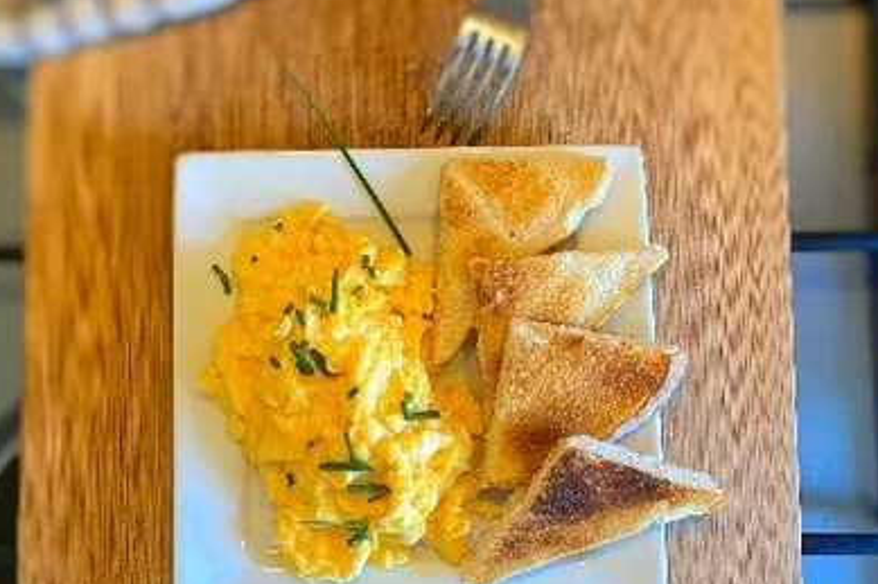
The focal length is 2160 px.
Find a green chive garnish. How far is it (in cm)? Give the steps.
Position in the image: (348, 158)
Edge pixels: (285, 64), (411, 255)
Size in pixels = sqrt((411 - 285)**2 + (255 - 64)**2) = 229 px
True size ~ 9.0 cm
Distance from the camera = focal length * true size / size in pixels = 2160 * 9.0 / 229 = 84.9 cm
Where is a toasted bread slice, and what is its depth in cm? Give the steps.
Position in the image: (585, 508)
Edge pixels: (459, 569), (703, 474)
Size in pixels = sqrt((703 - 459)**2 + (569 - 474)**2) = 262 px
True size ~ 9.6 cm
Distance from the camera = focal length * true size / size in pixels = 2160 * 9.6 / 262 = 79.1 cm
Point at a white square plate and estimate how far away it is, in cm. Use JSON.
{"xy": [235, 490], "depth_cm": 81.2}
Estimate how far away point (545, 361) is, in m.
0.797
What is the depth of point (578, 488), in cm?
79.0
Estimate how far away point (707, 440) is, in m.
0.833
